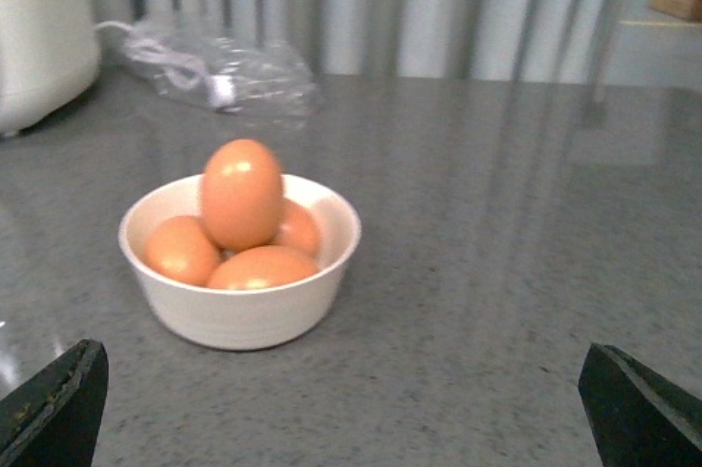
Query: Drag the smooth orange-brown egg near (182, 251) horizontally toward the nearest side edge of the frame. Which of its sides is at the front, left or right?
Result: left
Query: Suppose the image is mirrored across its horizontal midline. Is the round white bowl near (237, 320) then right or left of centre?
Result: left
